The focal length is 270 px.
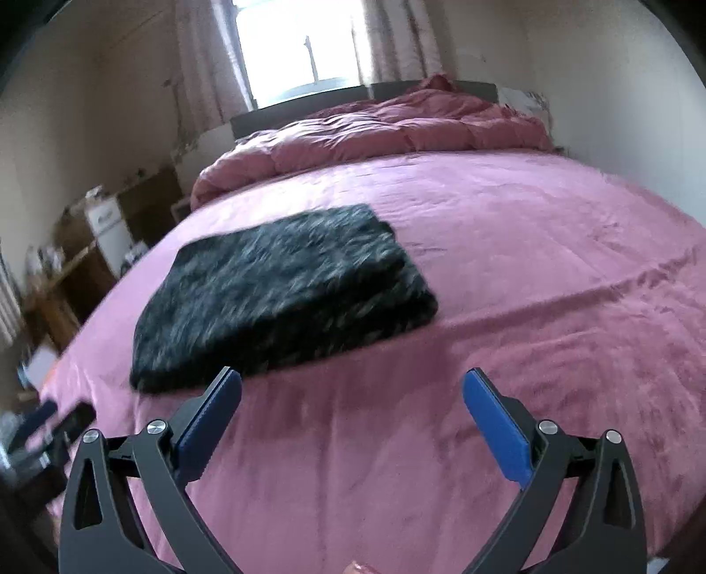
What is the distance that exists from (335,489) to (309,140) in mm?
1217

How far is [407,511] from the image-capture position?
0.400ft

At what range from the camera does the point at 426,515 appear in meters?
0.12

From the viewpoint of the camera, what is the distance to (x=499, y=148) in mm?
1026

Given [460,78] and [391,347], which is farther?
[460,78]

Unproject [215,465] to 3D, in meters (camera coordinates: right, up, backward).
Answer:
(-0.101, -0.121, -0.154)

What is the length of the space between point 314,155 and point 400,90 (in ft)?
3.72

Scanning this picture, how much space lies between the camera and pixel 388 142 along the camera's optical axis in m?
1.03

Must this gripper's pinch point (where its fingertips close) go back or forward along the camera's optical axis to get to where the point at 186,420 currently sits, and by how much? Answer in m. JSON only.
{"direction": "back", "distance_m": 0.058}

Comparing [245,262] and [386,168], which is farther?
[386,168]

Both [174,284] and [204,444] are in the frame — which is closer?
[204,444]

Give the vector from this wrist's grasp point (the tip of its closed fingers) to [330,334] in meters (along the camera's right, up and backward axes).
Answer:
(-0.019, 0.010, -0.073)

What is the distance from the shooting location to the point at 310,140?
103.9cm

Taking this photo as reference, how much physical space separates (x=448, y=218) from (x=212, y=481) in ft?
1.47

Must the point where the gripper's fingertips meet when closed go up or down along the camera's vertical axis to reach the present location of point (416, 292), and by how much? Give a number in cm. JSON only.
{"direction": "up", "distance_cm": 4.1}

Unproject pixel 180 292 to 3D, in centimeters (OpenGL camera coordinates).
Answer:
(-19.2, 0.7, -26.1)

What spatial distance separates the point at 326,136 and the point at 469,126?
0.67 m

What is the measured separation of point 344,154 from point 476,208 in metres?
0.79

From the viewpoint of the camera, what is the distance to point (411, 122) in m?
1.09

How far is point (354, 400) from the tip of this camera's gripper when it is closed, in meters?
0.06

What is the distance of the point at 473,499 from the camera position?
11.9 centimetres

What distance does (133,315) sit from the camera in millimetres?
365

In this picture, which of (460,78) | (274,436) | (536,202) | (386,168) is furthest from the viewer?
(460,78)

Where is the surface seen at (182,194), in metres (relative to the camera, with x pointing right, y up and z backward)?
(-1.374, 0.835, -1.776)

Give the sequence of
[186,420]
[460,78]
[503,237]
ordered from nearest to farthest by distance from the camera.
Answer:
1. [186,420]
2. [503,237]
3. [460,78]

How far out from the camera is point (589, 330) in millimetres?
182
